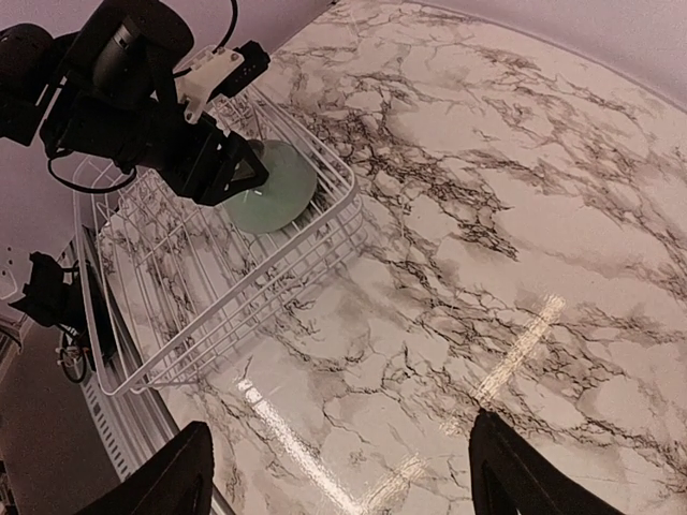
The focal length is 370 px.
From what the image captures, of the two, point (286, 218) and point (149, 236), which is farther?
point (149, 236)

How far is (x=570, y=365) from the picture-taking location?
0.875ft

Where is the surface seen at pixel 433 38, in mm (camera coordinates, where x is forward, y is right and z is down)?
(486, 150, -331)

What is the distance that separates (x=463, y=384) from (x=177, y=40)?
13.50 inches

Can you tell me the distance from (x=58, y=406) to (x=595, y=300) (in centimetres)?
74.9

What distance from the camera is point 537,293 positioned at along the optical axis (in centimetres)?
30.3

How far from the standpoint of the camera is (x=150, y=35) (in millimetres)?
174

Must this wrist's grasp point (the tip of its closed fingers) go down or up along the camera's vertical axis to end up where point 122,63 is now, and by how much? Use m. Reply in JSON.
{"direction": "up", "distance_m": 0.169}

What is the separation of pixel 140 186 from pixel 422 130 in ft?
1.581

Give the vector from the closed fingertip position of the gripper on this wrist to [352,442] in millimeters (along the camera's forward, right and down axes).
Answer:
(214, 15, 119)

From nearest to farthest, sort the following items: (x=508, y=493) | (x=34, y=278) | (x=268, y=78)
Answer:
(x=508, y=493) < (x=34, y=278) < (x=268, y=78)

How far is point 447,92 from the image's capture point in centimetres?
43.1

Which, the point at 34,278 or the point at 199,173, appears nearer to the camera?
the point at 199,173

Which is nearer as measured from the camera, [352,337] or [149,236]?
[352,337]

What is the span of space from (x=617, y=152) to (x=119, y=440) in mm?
705

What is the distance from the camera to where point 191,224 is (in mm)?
494

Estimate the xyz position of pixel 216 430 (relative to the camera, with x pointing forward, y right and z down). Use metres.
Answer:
(0.356, -0.128, 0.190)

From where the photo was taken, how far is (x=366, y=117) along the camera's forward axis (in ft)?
1.504

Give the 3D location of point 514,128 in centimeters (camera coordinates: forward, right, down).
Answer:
(37.7, 20.8, -14.7)

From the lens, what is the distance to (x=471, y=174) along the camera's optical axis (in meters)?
0.374

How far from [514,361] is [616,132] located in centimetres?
29.3

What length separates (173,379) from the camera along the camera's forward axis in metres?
0.396

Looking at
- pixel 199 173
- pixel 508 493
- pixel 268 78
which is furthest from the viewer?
pixel 268 78

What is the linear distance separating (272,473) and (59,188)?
24.05 inches

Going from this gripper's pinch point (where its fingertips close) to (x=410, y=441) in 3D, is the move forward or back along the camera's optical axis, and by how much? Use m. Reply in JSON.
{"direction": "forward", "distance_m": 0.198}

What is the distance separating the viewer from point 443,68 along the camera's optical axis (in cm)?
45.0

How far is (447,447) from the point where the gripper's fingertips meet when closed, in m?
0.237
